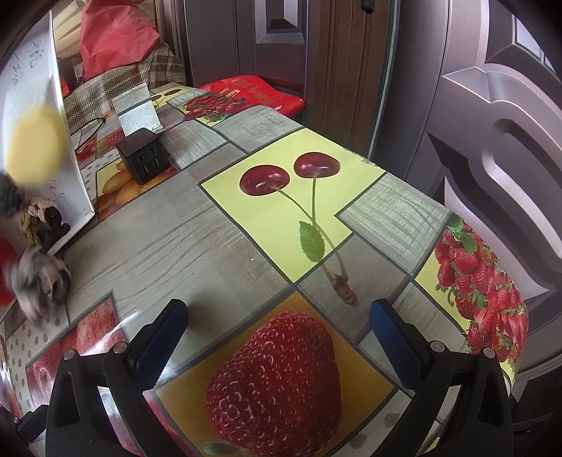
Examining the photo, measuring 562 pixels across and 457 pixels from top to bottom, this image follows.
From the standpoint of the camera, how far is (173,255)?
0.129 metres

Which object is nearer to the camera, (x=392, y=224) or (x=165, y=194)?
(x=392, y=224)

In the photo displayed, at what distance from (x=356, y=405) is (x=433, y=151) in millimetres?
410

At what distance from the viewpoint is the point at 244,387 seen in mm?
83

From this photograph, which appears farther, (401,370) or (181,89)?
(181,89)

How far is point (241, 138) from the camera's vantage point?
0.201 m

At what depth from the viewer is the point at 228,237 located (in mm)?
134

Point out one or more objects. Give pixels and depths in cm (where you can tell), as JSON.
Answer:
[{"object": "tablecloth", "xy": [224, 246], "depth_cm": 13.0}, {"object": "door", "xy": [491, 123]}, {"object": "knotted ball", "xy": [42, 220]}, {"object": "black charger cube", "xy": [144, 160], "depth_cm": 16.4}]

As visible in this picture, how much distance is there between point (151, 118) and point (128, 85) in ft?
1.314

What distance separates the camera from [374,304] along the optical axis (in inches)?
3.85

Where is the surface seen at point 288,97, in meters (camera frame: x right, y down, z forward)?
(0.026, -0.370, 0.488)

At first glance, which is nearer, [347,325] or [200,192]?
[347,325]

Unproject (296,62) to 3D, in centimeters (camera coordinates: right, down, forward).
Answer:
(4.6, -43.9, 40.8)

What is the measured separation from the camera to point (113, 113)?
337 mm

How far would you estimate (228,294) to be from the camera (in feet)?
0.368

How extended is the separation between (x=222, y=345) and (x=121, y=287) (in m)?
0.082

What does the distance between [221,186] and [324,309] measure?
119 mm

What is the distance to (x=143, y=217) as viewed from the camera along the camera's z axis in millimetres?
151
